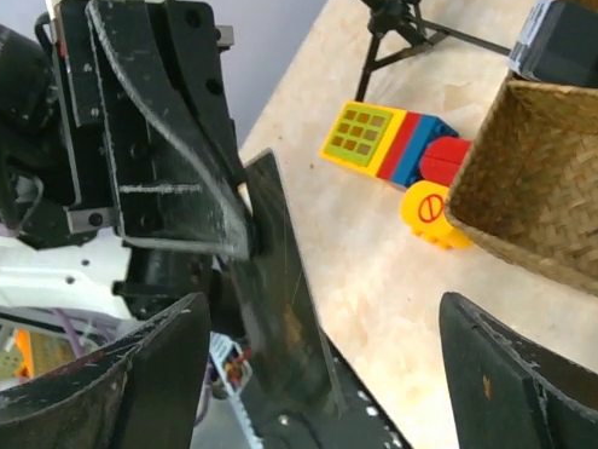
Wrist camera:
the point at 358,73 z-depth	0.59 m
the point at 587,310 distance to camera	0.31 m
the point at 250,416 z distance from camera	0.51 m
